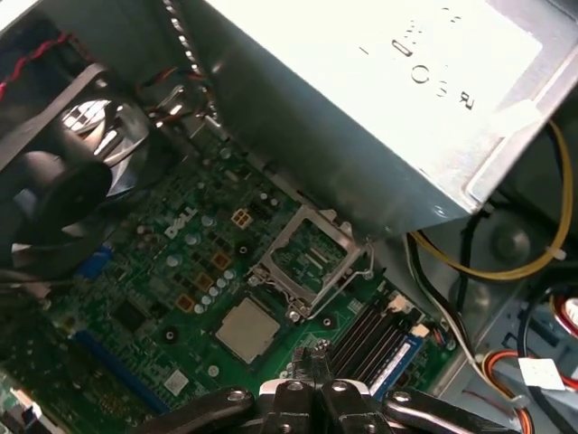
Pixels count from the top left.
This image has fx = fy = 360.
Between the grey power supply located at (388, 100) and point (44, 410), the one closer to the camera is the grey power supply located at (388, 100).
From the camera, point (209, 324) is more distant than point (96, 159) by 9.1 cm.
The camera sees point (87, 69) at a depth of 11.3 cm.
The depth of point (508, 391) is 21.7 cm.
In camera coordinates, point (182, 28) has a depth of 15.5 cm.
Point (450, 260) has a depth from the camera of 21.9 cm.
